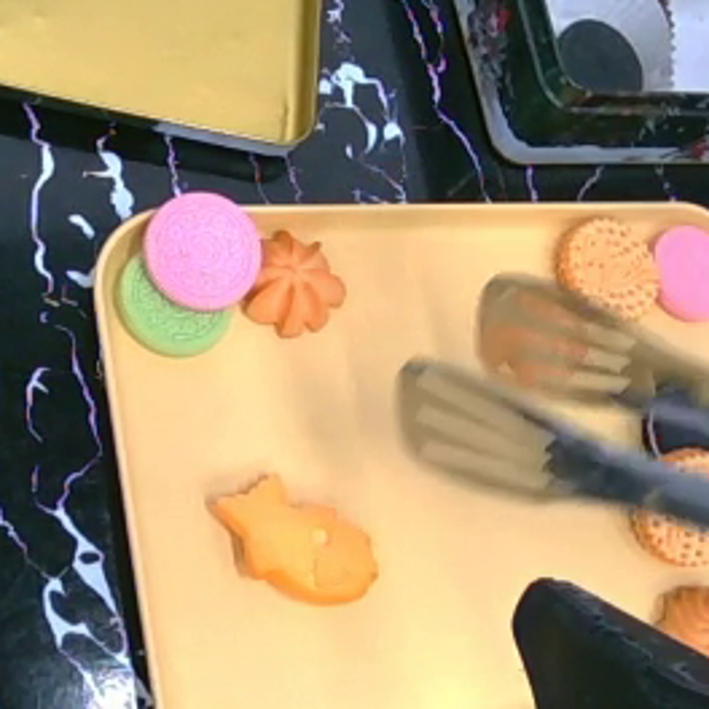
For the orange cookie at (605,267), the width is 0.05 meters.
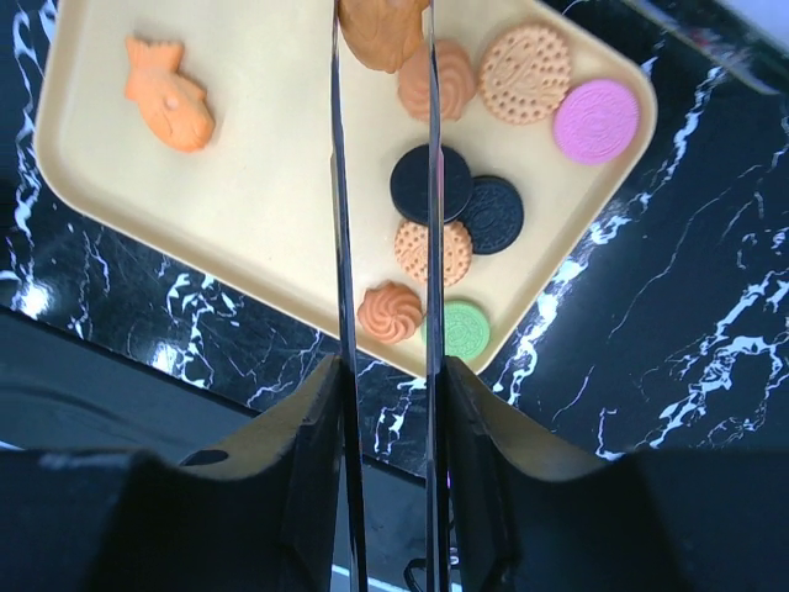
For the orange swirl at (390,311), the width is 0.04 meters.
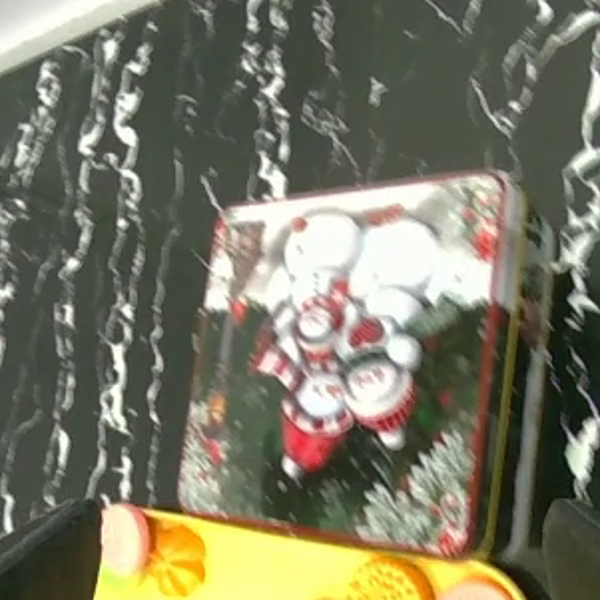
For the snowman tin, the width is 0.18 meters.
